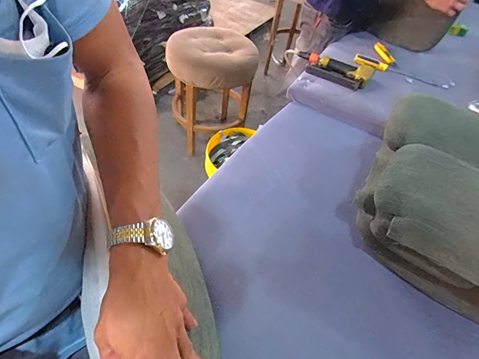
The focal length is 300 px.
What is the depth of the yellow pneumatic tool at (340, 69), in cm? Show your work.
Edge pixels: (297, 55), (373, 73)
True size across the line of sight ≈ 26.5 cm
Size in pixels = √((373 - 297)² + (73 - 55)²) = 78 px
Distance from the camera = focal length × true size / size in pixels = 300 × 26.5 / 78 = 101.9 cm
